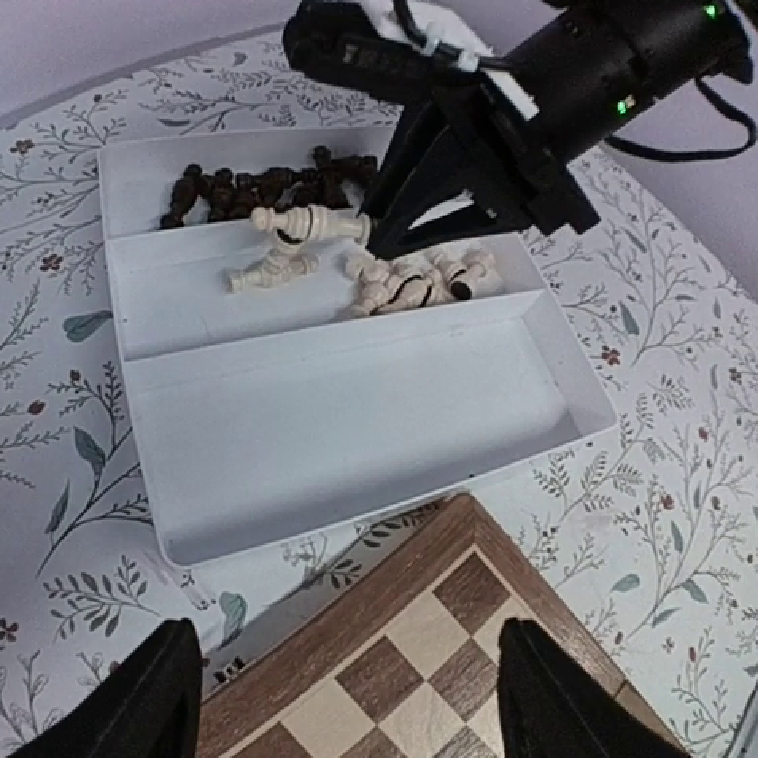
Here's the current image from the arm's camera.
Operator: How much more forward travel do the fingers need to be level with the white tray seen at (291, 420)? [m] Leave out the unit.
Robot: 0.186
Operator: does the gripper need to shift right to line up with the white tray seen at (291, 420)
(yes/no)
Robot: No
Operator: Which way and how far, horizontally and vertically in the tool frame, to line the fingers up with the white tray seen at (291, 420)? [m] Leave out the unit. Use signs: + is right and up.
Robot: -0.031, -0.058
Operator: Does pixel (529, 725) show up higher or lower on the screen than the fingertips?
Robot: Lower
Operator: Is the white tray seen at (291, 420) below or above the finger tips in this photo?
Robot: Above
